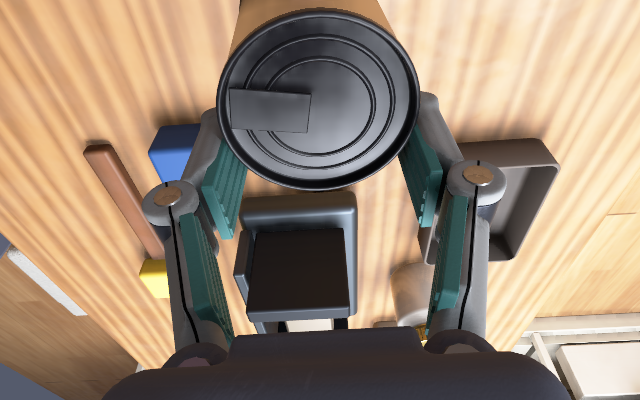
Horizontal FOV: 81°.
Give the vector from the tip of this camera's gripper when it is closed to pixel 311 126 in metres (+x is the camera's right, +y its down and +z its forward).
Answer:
(-0.003, -0.004, -0.015)

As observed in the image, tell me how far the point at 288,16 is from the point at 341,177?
2.34 inches

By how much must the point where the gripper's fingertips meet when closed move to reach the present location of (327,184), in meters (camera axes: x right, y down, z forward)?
(0.002, 0.014, 0.000)

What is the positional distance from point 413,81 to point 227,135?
58mm

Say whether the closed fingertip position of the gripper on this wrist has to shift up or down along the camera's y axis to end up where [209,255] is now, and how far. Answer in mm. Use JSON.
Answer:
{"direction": "down", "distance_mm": 35}

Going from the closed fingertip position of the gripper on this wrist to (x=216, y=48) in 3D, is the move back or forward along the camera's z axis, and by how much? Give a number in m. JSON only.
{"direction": "forward", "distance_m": 0.141}

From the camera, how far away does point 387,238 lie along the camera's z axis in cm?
43.9

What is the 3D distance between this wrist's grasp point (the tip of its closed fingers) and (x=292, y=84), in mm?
31

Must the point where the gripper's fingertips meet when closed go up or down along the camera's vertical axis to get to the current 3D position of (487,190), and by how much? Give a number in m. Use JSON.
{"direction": "down", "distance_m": 0.017}

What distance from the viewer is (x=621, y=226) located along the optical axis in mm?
1560

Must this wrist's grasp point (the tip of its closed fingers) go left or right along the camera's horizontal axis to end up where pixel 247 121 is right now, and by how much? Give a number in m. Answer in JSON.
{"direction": "left", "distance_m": 0.023}

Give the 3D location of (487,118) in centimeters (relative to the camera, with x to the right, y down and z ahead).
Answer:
(14.6, -7.1, 32.4)

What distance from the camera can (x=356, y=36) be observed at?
10.0 centimetres

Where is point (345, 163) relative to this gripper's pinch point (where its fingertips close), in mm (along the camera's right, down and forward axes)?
(9, 7, -4)

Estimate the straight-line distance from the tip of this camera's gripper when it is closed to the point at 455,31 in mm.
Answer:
196

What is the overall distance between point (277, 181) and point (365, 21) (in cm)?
5.9

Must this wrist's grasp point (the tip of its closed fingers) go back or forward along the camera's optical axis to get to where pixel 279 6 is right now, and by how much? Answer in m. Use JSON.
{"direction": "back", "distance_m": 0.034}

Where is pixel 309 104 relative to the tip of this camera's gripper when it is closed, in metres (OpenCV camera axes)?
(-0.003, -0.009, -0.023)

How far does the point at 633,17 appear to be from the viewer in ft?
0.872

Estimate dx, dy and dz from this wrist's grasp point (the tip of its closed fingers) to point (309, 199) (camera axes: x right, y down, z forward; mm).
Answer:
(-11, 19, 236)
